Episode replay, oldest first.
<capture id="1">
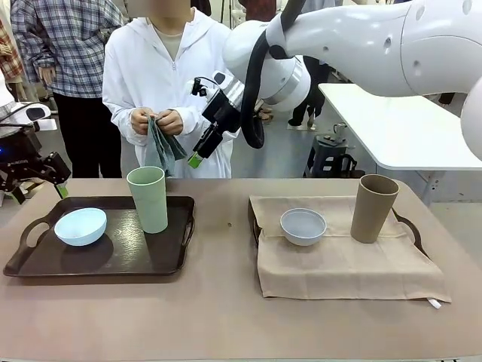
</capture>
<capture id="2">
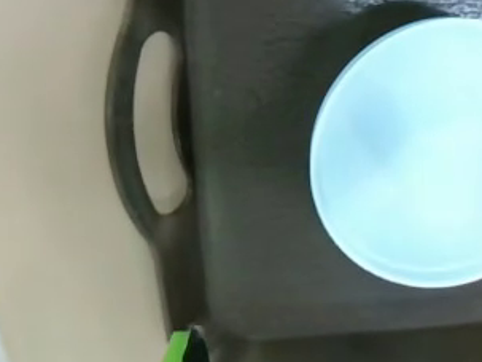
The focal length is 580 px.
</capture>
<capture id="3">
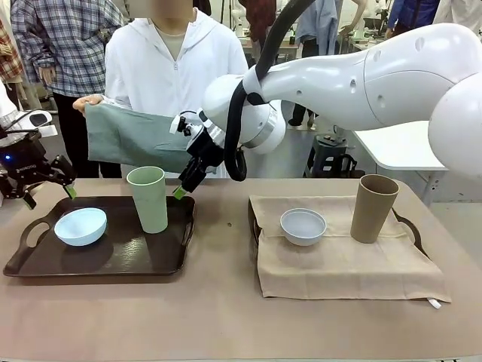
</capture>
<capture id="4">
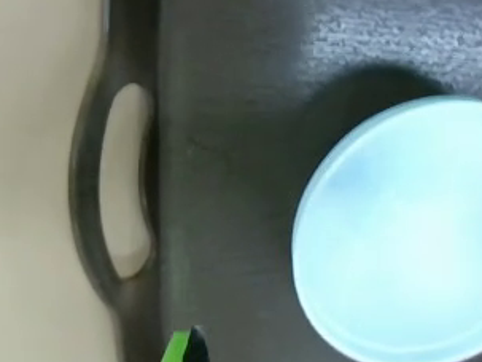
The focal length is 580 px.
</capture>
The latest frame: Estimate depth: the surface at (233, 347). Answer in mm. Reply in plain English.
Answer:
The estimated depth of the surface at (233, 347) from the camera is 282 mm.
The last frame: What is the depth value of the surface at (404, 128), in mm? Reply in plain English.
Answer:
The surface at (404, 128) lies at roughly 218 mm from the camera.
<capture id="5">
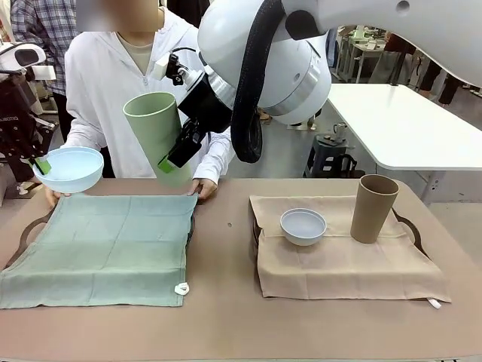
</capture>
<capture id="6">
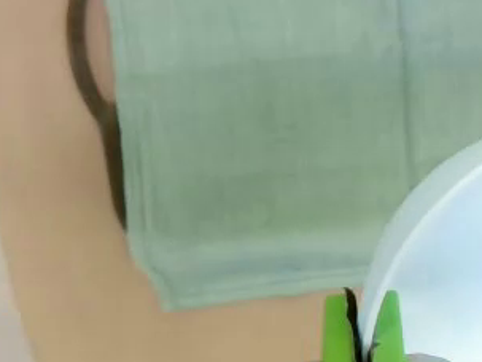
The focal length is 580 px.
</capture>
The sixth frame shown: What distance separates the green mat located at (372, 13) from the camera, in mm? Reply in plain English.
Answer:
The green mat located at (372, 13) sits 368 mm from the camera.
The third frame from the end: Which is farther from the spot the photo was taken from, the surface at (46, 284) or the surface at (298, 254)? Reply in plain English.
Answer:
Checking the surface at (46, 284) against the surface at (298, 254), the farther from the camera turns out to be the surface at (46, 284).
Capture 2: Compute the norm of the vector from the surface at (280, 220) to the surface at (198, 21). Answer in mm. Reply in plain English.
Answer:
Measured point to point, the surface at (280, 220) and the surface at (198, 21) are 106 mm apart.
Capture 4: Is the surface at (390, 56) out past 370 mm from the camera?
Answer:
Nope
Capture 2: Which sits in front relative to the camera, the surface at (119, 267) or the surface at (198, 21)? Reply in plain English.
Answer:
Of the two, the surface at (119, 267) and the surface at (198, 21), the one nearest the camera is the surface at (198, 21).
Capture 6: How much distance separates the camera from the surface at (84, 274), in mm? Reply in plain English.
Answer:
The surface at (84, 274) is at a depth of 426 mm.
